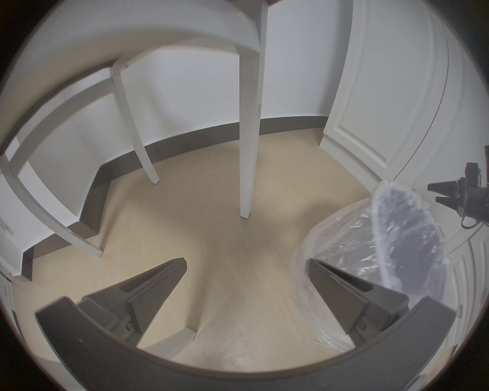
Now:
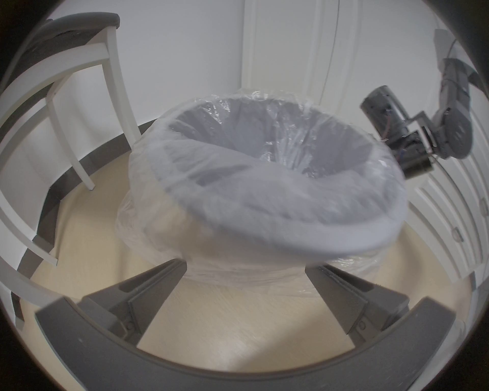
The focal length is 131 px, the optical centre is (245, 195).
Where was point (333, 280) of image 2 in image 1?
on the gripper
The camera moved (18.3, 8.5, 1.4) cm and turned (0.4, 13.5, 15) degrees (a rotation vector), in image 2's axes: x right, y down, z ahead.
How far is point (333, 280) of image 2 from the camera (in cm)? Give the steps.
Same point in image 1: it moves with the camera, so can't triangulate
Estimated depth: about 5.6 cm
